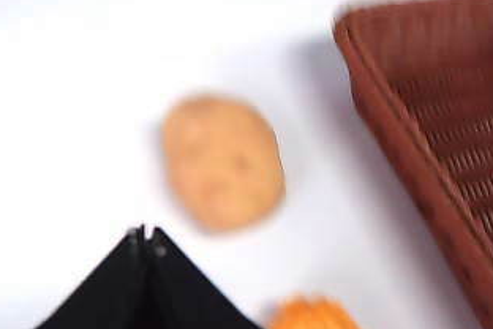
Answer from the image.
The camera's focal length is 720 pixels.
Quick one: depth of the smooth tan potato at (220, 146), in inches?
15.4 inches
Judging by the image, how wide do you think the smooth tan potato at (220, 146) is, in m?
0.063 metres
